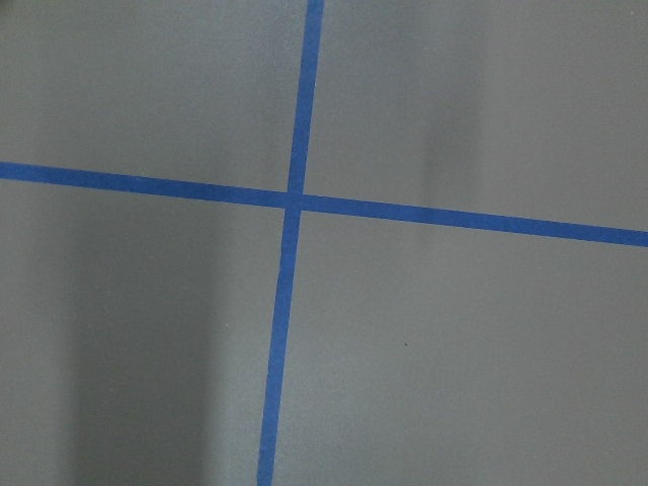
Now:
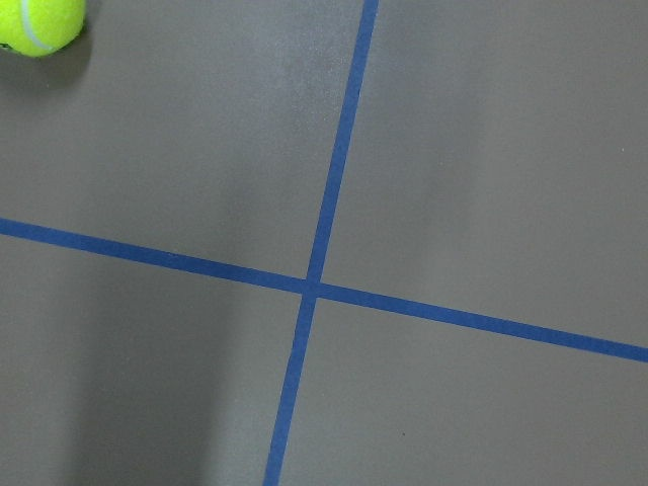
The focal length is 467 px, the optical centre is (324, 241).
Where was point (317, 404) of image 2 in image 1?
[312, 321]
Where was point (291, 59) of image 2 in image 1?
out of view
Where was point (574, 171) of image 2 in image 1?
[577, 44]
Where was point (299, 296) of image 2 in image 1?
[281, 210]
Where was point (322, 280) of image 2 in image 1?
[305, 192]
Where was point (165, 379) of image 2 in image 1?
[150, 309]
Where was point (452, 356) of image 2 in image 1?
[451, 260]
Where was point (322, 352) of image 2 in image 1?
[312, 268]
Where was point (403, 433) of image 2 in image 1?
[405, 344]
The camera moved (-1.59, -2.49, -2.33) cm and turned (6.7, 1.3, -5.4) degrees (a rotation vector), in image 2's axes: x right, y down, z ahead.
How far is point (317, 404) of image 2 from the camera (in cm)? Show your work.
Same point in image 1: (312, 321)
Lens distortion: small
Without the rotation = (312, 321) rotated by (-6.7, -1.3, 5.4) degrees = (291, 377)
Parallax in y = 377 - 404 = -27 px
Pixels from centre = 377 - 241 = 136 px
Depth = (focal length × move down - pixels from centre × move ahead) / parallax = (467 × (-2.49) - 136 × (-2.33)) / (-27) = (-1162.83 - (-316.88)) / (-27) = -845.95 / (-27) = 31.3 cm
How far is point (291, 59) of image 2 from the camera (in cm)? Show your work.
Same point in image 1: out of view, so can't triangulate
Depth ≈ 32.4 cm
